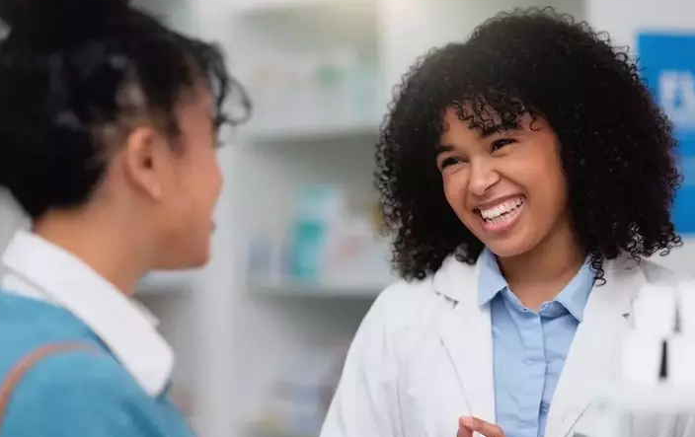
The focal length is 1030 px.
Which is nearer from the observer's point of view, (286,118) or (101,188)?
(101,188)

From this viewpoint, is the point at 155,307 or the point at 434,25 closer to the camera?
the point at 434,25

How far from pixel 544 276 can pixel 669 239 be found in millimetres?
214

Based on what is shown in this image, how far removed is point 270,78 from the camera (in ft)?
11.2

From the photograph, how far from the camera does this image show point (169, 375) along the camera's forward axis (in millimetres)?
1001

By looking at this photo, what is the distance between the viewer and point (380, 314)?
1756mm

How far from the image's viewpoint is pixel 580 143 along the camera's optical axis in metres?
1.61

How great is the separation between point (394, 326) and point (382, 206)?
0.24 m

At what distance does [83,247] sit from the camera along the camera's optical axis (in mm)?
966

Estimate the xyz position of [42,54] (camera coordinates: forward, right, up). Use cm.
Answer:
(93, -28, 15)

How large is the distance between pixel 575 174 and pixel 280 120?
6.13 feet

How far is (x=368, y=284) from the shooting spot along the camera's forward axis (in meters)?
3.18

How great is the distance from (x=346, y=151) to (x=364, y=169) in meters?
0.09

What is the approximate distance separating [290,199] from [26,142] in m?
2.56

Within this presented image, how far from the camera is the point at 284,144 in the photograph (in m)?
3.47

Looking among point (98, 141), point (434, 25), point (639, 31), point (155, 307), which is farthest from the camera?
point (155, 307)

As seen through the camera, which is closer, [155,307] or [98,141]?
[98,141]

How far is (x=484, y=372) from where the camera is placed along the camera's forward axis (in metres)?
1.62

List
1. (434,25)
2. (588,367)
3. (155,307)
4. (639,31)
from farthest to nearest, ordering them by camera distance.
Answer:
(155,307) → (434,25) → (639,31) → (588,367)

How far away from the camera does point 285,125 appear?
336 centimetres

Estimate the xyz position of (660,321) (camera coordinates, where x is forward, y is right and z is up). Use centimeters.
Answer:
(112, 34, -11)

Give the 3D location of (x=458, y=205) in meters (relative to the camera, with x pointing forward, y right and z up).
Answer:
(1.63, 0.18, 0.02)

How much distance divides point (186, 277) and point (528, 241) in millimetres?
1983
